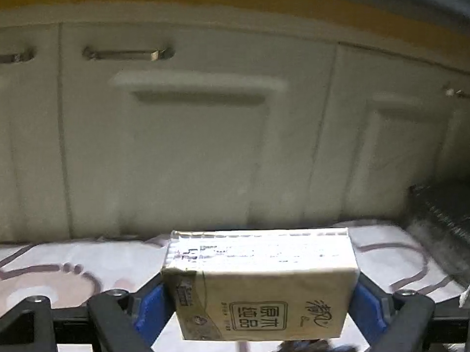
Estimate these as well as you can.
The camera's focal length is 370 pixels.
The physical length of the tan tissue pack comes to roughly 2.7 inches.
